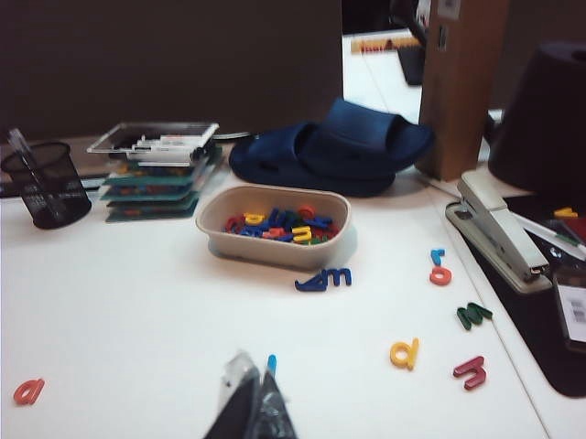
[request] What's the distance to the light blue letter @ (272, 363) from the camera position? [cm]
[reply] 38.8
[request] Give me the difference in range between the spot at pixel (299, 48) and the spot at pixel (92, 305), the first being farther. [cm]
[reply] 20.9
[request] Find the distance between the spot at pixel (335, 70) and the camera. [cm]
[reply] 71.3
